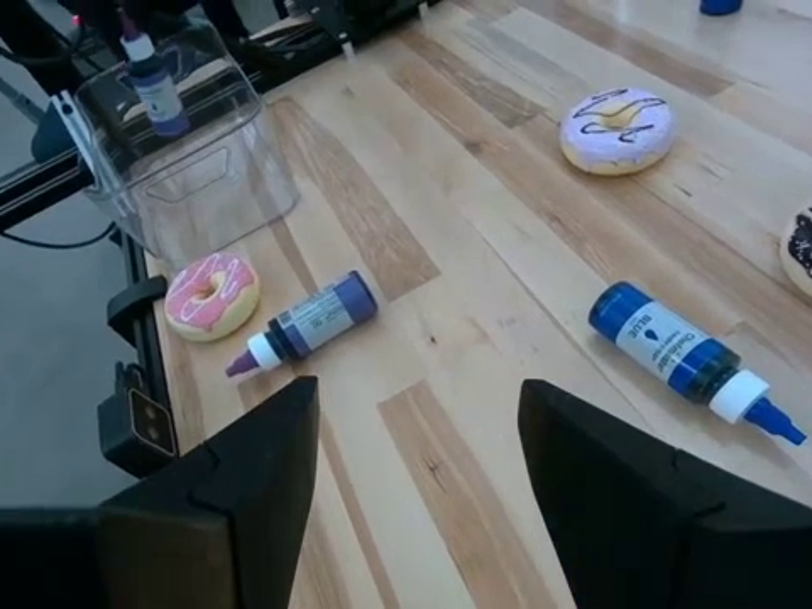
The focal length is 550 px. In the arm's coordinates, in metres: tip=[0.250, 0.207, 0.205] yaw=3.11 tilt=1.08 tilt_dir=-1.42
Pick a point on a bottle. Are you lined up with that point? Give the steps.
Bottle: at (685, 357)
Spot straight below the gripper: below the picture
Offset right in the picture ≈ 0.103 m
Offset up in the picture ≈ 0.110 m
Picture right, in the arm's axes = (cos(yaw), sin(yaw)) = (cos(3.11), sin(3.11)) = (-1.000, 0.032)
Picture up, in the arm's axes = (-sin(yaw), cos(yaw)) = (-0.032, -1.000)
Move = offset right × picture right + offset up × picture up = 0.103 × (-1.000, 0.032) + 0.110 × (-0.032, -1.000) = (-0.107, -0.107) m
Goal = tip + move = (0.250, 0.207) + (-0.107, -0.107) = (0.143, 0.100) m
Distance to move = √((-0.107)² + (-0.107)²) = 0.151 m
Lined up (within 0.02 m)? 0.151 ≥ 0.02, so no
